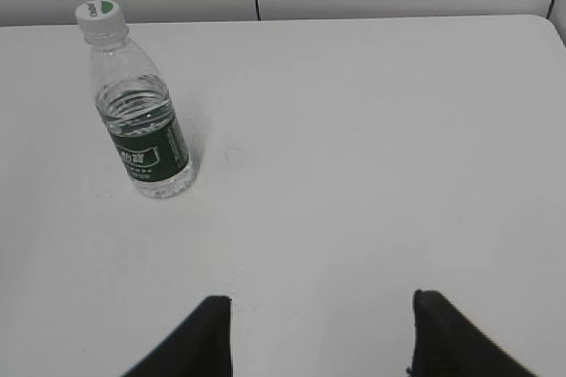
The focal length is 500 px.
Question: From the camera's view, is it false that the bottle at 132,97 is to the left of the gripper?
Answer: No

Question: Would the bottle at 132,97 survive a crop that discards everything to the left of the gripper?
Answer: No

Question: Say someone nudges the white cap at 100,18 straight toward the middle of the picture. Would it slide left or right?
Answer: Right

